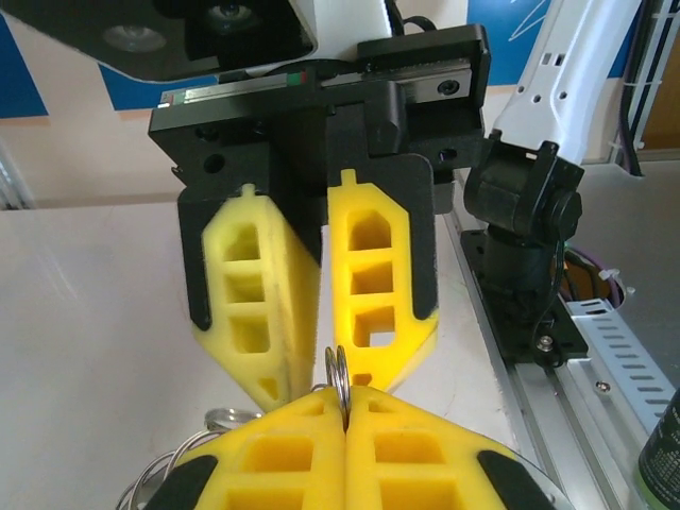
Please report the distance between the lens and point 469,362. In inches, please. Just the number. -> 13.7
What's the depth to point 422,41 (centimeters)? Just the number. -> 10.7
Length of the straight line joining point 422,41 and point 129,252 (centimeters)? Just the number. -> 52.7
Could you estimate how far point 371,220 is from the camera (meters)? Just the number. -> 0.104
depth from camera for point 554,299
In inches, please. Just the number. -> 14.8
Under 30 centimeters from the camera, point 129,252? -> No.
